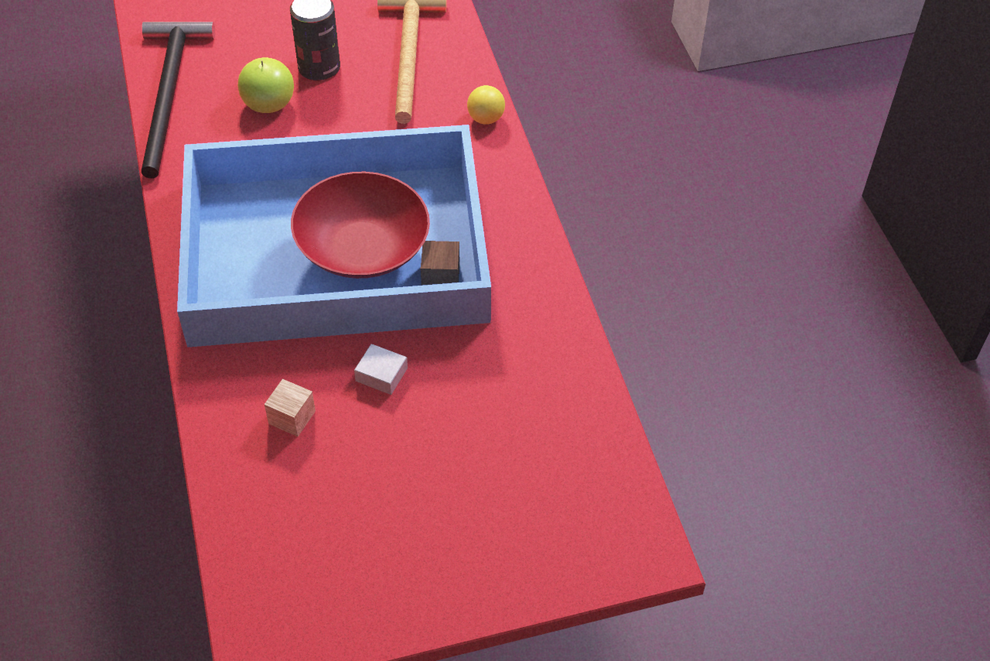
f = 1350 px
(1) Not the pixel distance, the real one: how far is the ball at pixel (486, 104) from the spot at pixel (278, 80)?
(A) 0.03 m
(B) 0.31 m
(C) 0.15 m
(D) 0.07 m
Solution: (B)
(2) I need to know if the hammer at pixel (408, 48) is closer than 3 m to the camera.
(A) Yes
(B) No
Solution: (A)
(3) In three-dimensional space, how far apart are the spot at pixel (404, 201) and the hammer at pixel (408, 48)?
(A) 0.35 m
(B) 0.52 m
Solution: (A)
